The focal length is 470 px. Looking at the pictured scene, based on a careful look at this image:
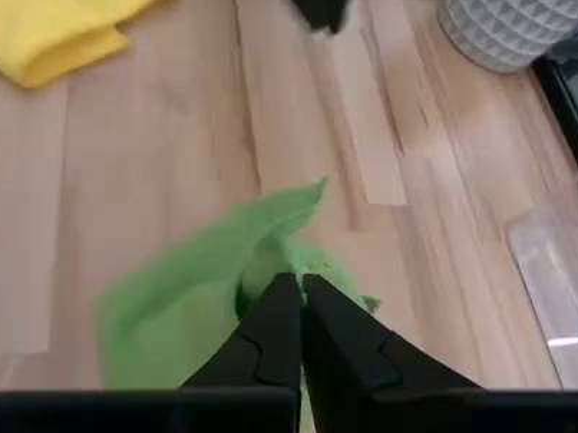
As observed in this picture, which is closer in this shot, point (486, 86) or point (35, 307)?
point (35, 307)

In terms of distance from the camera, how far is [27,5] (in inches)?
11.96

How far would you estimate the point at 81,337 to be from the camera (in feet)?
0.840

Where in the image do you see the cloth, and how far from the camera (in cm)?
(194, 303), 28.6 cm

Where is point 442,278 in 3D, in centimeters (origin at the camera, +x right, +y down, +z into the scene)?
(12.3, 5.0, 38.4)

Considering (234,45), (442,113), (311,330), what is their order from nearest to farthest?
(311,330), (234,45), (442,113)

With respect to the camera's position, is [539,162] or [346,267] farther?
[539,162]

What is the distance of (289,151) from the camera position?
0.374 metres

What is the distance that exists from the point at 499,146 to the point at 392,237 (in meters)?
0.195

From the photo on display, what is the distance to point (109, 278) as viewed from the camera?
276mm

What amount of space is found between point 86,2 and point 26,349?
0.801 feet

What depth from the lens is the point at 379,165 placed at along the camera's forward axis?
16.07 inches

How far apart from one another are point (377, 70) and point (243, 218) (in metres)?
0.231

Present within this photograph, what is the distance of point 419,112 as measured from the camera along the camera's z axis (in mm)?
462

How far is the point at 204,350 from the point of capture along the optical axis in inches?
10.90

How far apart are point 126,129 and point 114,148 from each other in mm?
18

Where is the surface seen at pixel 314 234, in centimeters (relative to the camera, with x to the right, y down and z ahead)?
(1.9, 1.3, 35.1)

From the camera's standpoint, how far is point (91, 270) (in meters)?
0.273
